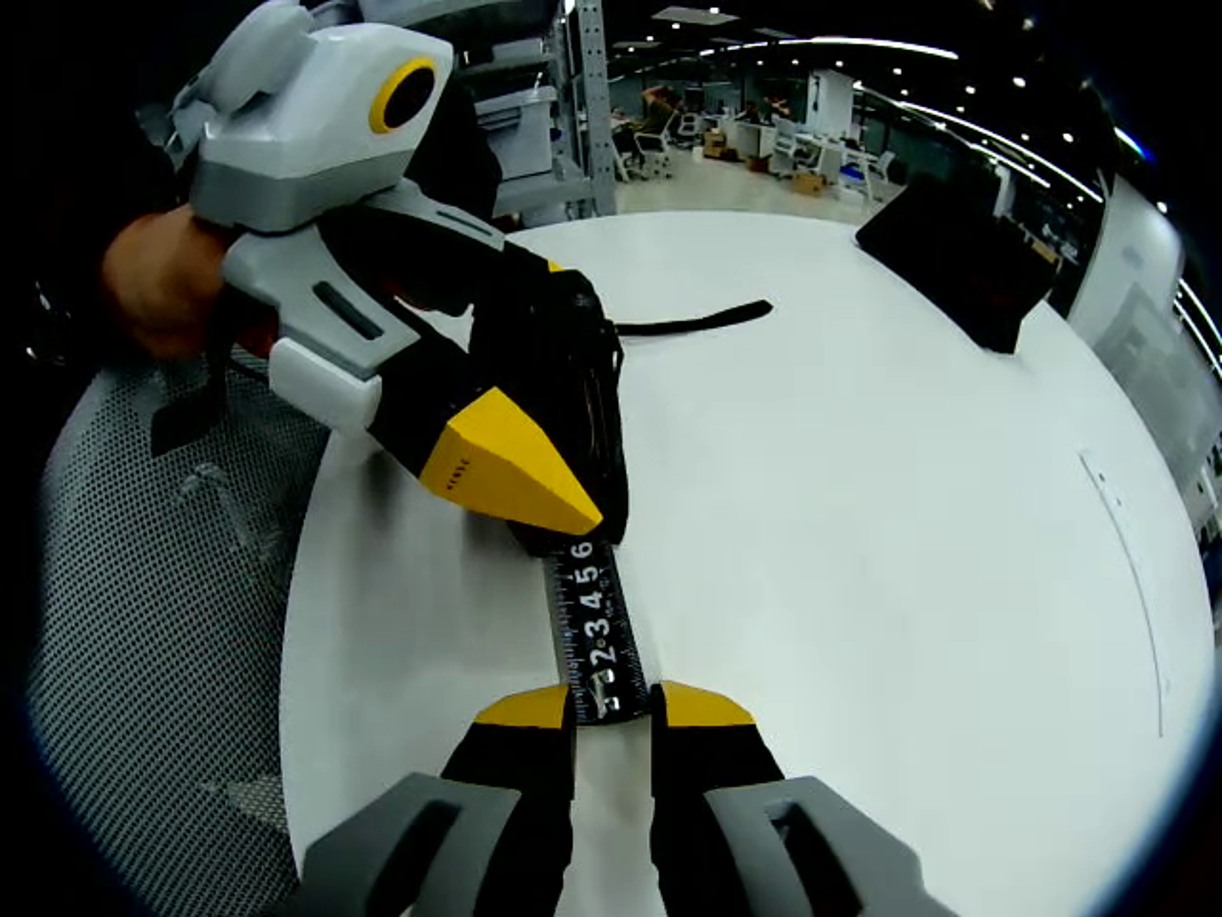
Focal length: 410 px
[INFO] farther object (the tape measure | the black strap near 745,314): the black strap
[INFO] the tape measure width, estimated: 2.5 centimetres
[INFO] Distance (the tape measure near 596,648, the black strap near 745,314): 23.7 centimetres
